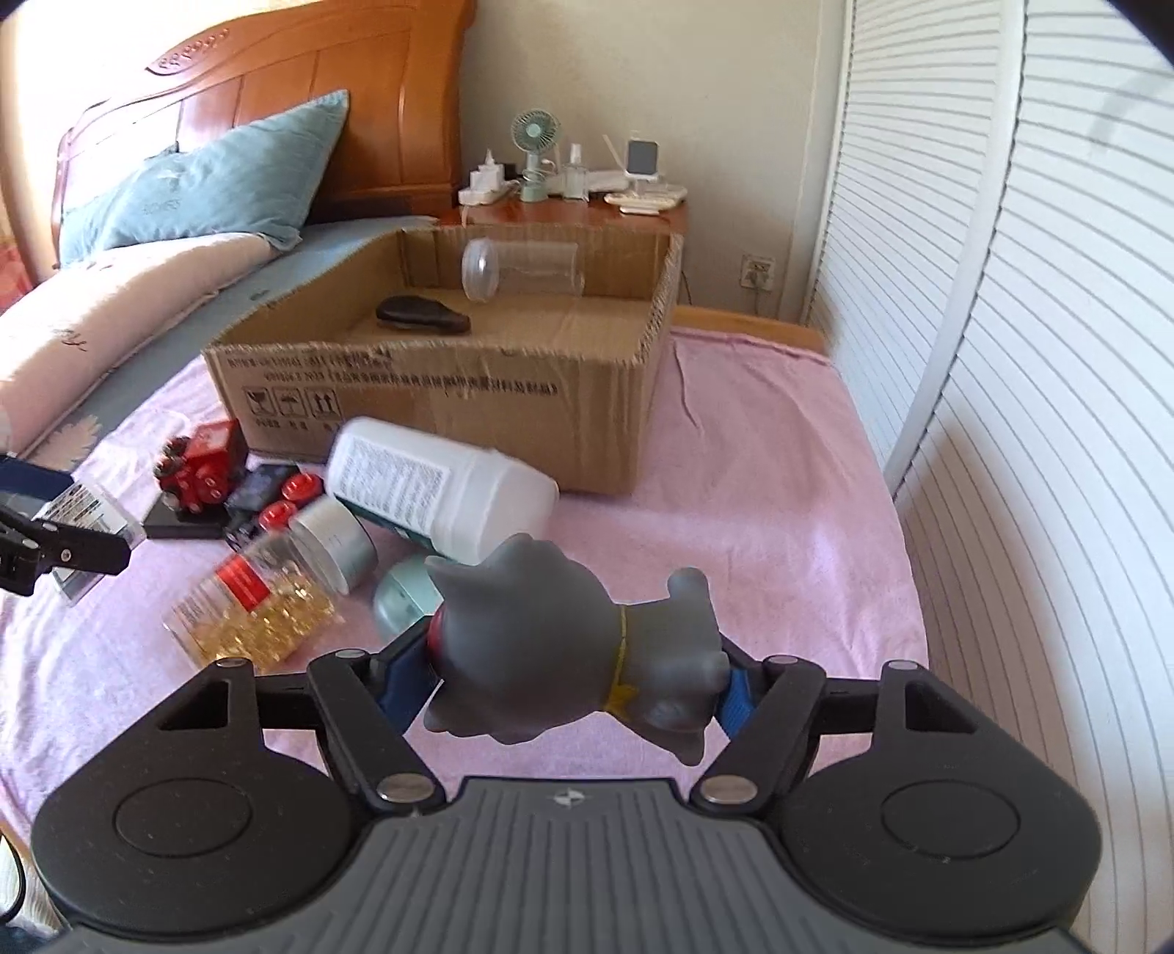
Operator: How wide should I open the fingers to get around the white bottle at (446, 494)?
A. 17.1 cm
B. 4.0 cm
C. 6.5 cm
D. 10.5 cm
Robot: B
Operator: Determine whether the pink blanket at (760, 488) or the white bottle at (446, 494) is closer to the camera.
A. the white bottle
B. the pink blanket
Robot: A
Operator: Depth-wise, which is further back, the grey rubber toy animal at (532, 647) or the cardboard box at (548, 382)?
A. the grey rubber toy animal
B. the cardboard box
Robot: B
